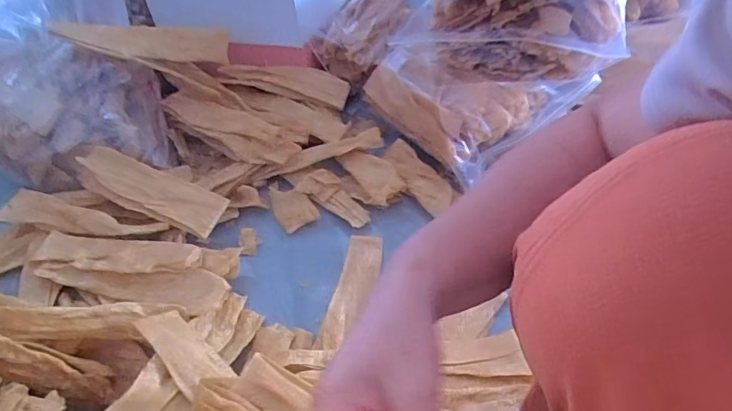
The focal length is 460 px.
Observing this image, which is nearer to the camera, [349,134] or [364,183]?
[364,183]

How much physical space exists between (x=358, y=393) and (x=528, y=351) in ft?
0.293

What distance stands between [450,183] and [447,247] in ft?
2.009

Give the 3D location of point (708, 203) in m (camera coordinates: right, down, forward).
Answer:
(0.128, -0.001, 0.172)

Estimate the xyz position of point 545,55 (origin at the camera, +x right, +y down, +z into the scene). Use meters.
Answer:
(0.316, -0.264, 0.810)

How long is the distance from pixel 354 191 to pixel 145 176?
1.304ft

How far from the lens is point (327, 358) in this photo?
63.7cm

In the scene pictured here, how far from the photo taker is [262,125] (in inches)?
37.64

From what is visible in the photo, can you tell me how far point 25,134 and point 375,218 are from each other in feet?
2.342

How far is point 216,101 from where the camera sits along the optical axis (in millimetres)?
1020

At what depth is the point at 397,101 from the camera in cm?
88.1

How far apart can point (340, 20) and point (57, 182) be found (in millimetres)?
736

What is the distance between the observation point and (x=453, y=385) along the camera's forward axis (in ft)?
1.899

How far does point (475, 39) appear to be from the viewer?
2.798 ft

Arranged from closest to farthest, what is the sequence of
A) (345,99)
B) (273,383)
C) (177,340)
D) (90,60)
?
(273,383)
(177,340)
(90,60)
(345,99)

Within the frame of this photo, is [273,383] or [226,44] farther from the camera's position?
[226,44]

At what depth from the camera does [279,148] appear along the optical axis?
0.933m

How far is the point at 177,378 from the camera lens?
563 millimetres

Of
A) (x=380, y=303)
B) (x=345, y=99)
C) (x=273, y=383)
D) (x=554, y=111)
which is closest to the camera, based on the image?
(x=380, y=303)

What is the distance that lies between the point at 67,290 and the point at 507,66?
0.865 m

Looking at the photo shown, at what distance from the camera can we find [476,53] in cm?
86.9

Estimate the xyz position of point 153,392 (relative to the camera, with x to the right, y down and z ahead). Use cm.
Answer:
(-25.2, 22.2, 54.3)

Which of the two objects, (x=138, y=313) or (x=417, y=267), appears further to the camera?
(x=138, y=313)
